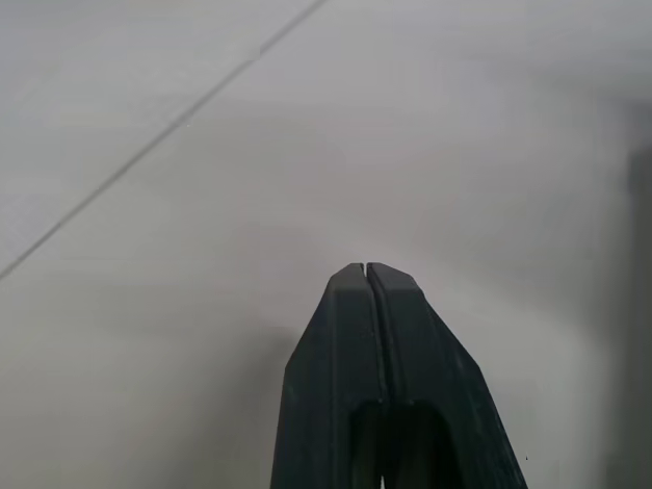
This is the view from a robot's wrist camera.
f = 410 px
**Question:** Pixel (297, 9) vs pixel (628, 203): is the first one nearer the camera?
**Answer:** nope

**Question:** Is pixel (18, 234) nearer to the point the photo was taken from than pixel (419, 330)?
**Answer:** nope

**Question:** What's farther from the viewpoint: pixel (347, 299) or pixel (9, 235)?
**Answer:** pixel (9, 235)

